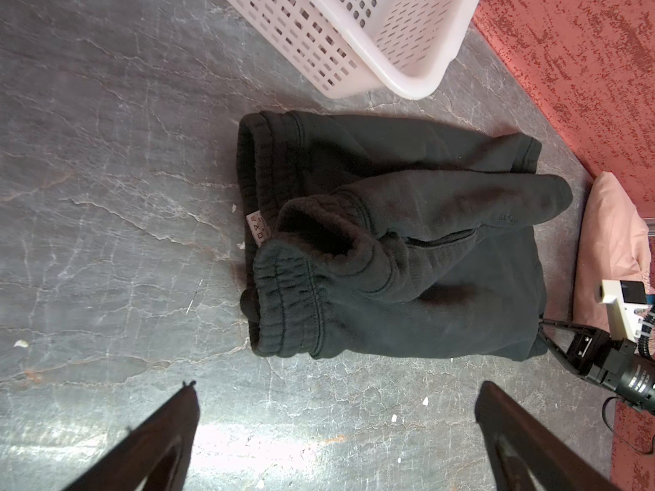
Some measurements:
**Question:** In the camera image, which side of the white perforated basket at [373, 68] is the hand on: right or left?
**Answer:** Left.

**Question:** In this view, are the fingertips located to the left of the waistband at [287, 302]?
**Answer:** No.

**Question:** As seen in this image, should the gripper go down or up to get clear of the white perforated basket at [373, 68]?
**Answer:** Down.

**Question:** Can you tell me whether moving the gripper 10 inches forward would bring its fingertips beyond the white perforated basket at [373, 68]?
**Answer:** Yes.

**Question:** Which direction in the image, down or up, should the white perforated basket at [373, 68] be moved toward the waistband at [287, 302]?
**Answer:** Down.

